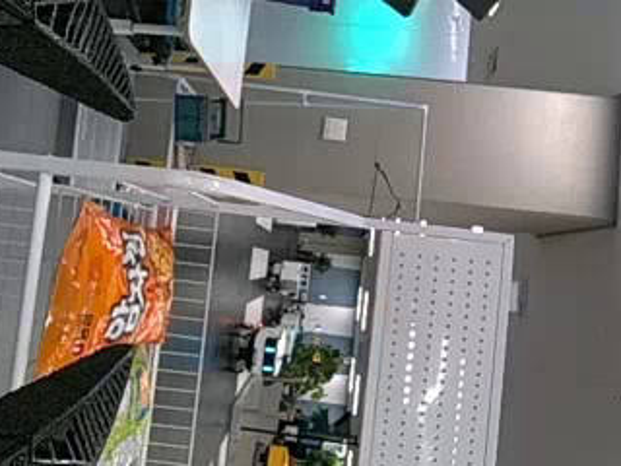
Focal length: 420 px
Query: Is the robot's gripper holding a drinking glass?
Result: No, there's no drinking glass there.
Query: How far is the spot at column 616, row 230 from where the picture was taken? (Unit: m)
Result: Around 2.19m.
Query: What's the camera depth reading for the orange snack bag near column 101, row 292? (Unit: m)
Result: I'd say 0.41m.
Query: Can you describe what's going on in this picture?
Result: The view is turned sideways and looks past dark, ribbed gripper fingers toward a white wire rack holding an orange snack bag with Korean lettering. A white perforated panel stands alongside it. Behind are a plain wall, some yellow and black striped markings, and a room with greenery and assorted equipment.
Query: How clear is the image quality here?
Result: It's fairly soft and grainy, with fine details in the background hard to make out.
